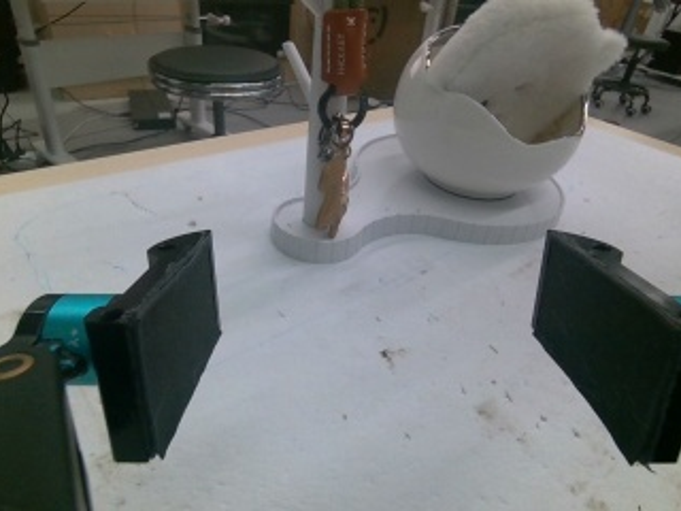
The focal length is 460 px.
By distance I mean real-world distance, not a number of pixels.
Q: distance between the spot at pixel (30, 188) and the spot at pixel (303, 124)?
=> Roughly 252 mm.
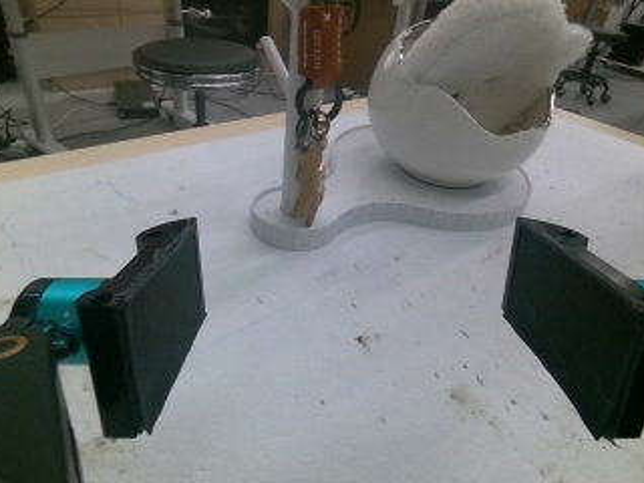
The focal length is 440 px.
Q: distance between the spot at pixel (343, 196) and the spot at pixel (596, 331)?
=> Roughly 243 mm.
